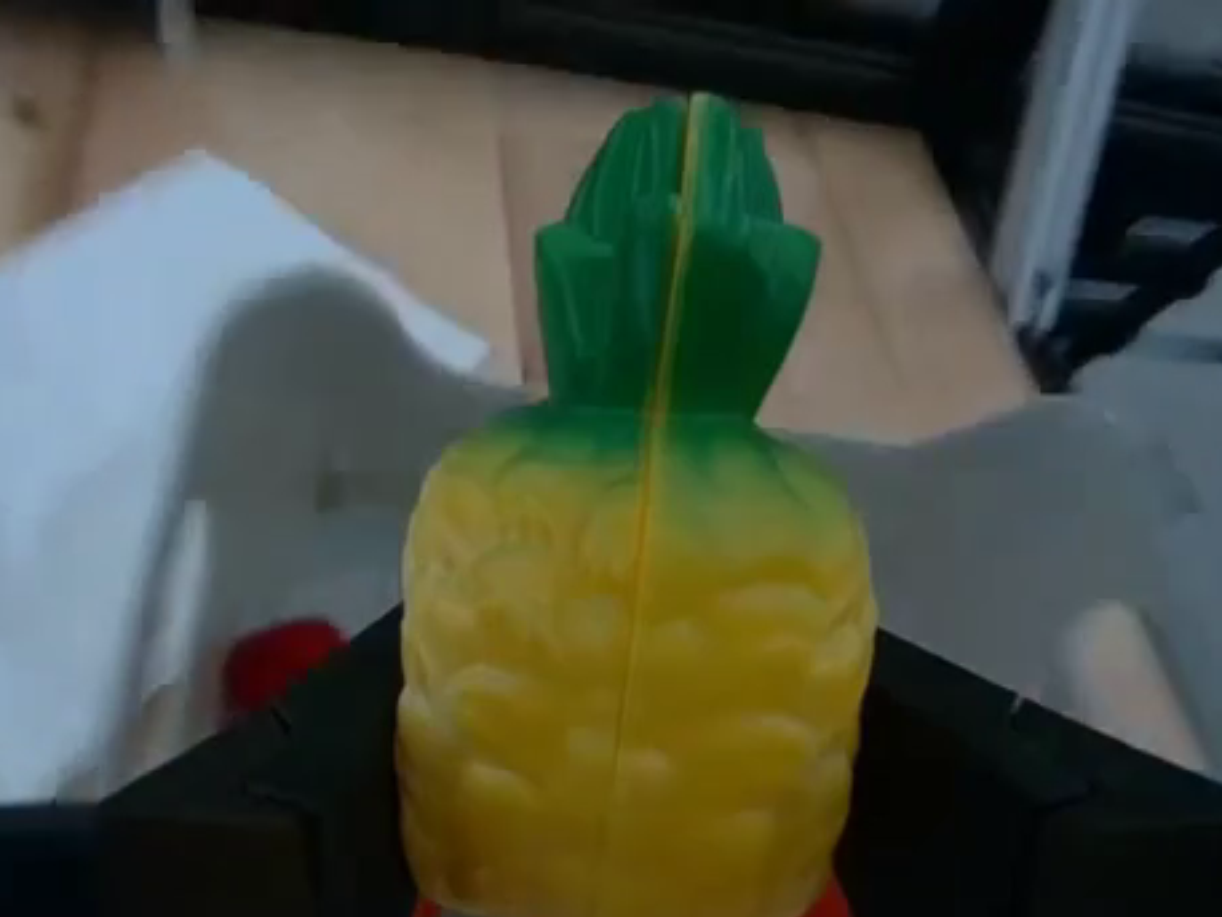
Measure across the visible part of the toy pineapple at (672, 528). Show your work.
Physical size ≈ 4.0 cm
Edges: (410, 528), (862, 528)
Size in the image = 862 - 410 = 452 px
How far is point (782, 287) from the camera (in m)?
0.074
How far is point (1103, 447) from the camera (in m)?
0.193
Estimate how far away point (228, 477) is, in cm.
15.0
